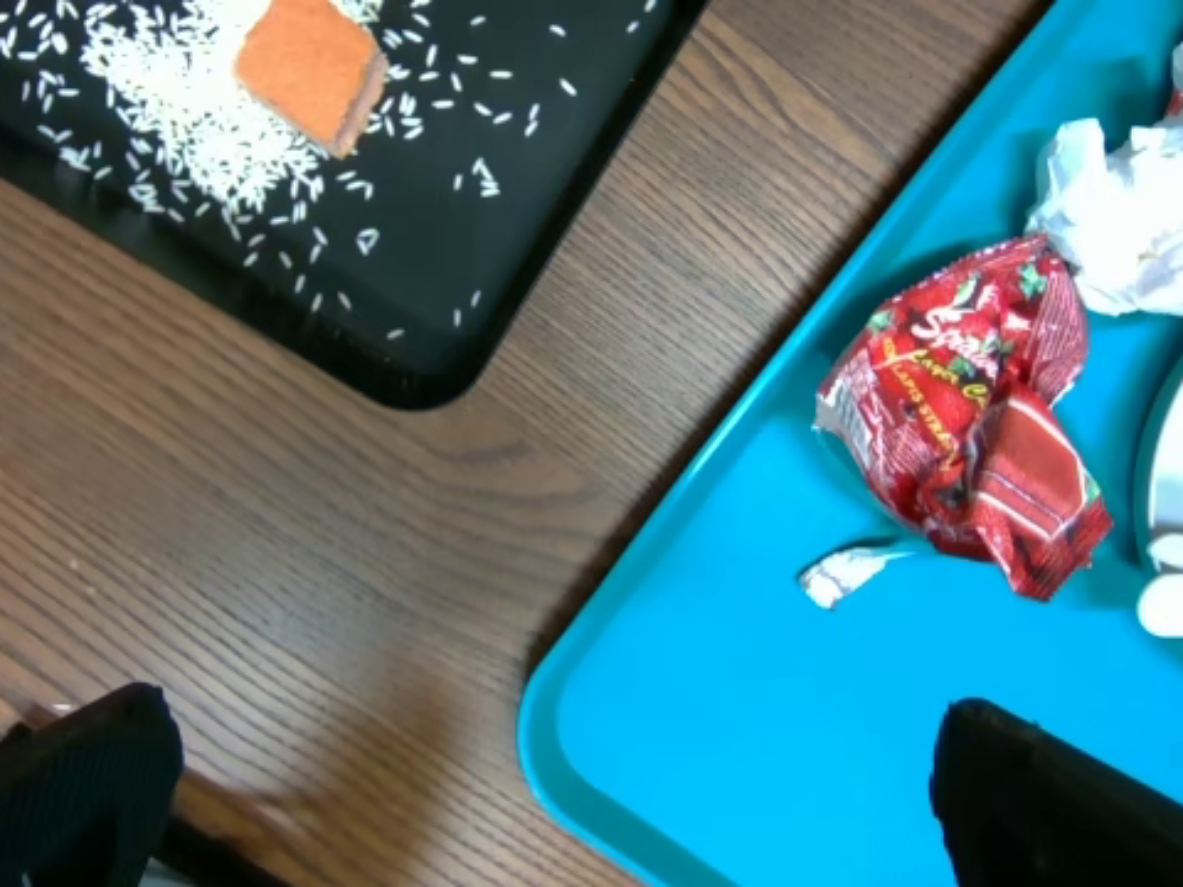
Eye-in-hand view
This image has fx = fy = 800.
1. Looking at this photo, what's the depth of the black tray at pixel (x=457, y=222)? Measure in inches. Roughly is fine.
Maybe 11 in.
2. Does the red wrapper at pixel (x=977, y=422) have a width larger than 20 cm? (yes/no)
No
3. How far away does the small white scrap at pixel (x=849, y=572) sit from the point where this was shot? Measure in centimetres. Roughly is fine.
30 cm, roughly.
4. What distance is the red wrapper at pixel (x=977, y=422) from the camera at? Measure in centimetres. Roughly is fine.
Roughly 28 cm.
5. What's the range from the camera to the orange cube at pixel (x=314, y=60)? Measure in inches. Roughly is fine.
It's about 10 in away.
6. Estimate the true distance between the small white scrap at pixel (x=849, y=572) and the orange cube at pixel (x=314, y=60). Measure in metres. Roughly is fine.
I get 0.26 m.
